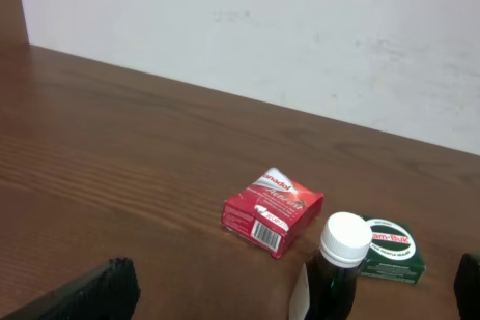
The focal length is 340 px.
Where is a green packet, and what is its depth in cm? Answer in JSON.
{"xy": [393, 262], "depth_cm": 31.4}
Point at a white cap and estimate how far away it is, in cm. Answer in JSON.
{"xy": [346, 232], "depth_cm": 20.4}
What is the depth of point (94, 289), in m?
0.076
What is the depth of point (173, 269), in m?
0.287
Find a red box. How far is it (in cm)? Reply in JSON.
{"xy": [269, 213], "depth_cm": 31.6}
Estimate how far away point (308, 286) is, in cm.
22.8
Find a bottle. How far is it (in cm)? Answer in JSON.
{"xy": [323, 291], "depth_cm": 21.5}
